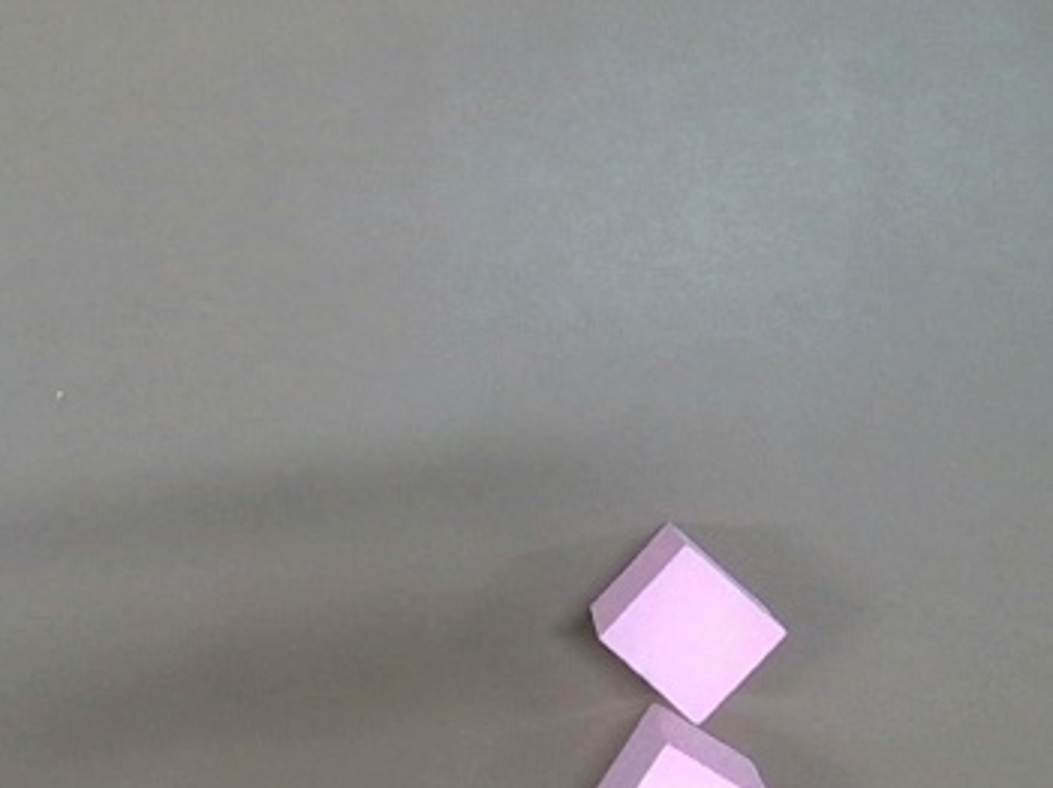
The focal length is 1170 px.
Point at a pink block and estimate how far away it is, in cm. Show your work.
Pixel: (693, 633)
Endpoints: (625, 572), (741, 677)
Size in the image = sqrt((741 - 625)^2 + (677 - 572)^2) = 156 px
Actual size ≈ 7.0 cm
Depth = focal length * actual size / size in the image = 1170 * 7.0 / 156 = 52.5 cm
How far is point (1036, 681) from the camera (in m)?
0.567
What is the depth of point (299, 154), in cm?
56.7
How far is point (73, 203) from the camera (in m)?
0.582
